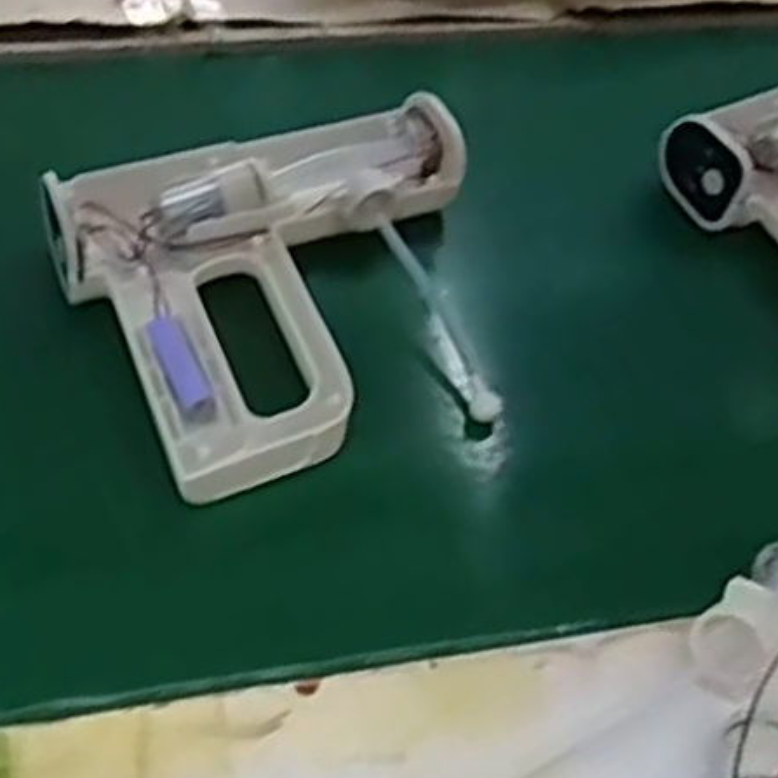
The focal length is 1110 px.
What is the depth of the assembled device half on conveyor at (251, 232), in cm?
53.5
